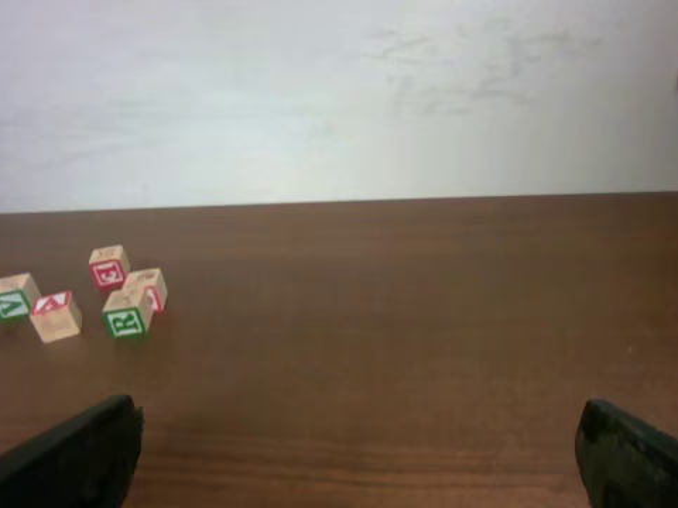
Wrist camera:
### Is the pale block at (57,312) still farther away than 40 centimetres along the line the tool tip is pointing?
Nope

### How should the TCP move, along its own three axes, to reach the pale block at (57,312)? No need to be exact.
26 centimetres to the left, 14 centimetres down, 26 centimetres forward

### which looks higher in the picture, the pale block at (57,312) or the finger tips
The pale block at (57,312)

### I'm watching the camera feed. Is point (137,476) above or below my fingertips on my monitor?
Below

